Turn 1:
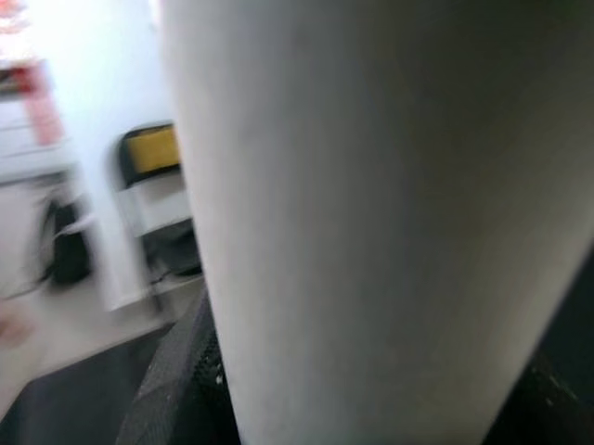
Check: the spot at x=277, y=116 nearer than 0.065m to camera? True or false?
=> true
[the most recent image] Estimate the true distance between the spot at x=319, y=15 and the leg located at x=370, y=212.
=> roughly 0.022m
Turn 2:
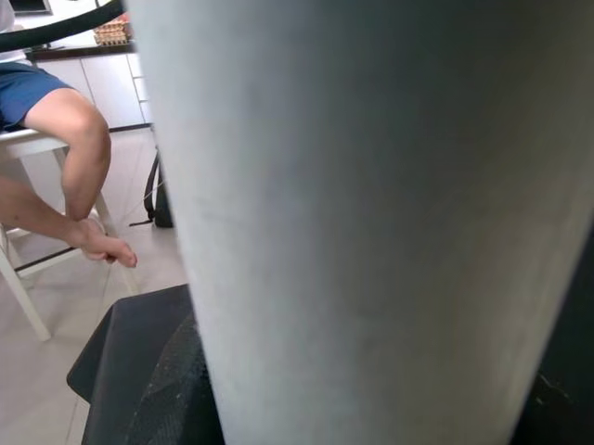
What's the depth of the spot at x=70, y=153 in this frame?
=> roughly 0.964m
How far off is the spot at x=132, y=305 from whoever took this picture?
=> roughly 0.363m
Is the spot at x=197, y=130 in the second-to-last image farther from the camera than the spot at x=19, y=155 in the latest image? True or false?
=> false
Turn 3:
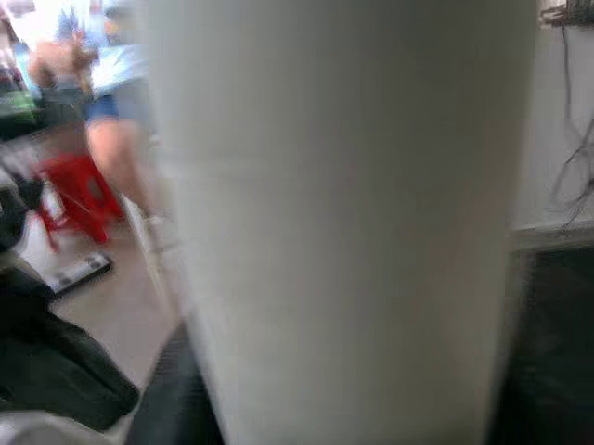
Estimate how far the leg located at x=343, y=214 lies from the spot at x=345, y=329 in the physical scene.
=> roughly 0.018m
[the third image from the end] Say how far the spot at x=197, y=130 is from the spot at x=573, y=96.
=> roughly 0.043m
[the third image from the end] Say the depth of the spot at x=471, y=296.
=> roughly 0.050m
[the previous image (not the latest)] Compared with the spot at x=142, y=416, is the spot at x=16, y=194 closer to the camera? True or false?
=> false
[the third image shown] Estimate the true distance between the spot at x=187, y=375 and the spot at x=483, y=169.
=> roughly 0.056m
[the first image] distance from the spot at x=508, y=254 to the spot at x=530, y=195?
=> roughly 0.008m
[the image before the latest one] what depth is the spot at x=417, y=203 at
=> roughly 0.046m
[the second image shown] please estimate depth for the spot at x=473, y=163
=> roughly 0.044m
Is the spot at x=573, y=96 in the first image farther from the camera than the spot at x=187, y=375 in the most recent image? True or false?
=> false
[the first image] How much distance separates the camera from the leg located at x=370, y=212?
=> roughly 0.045m
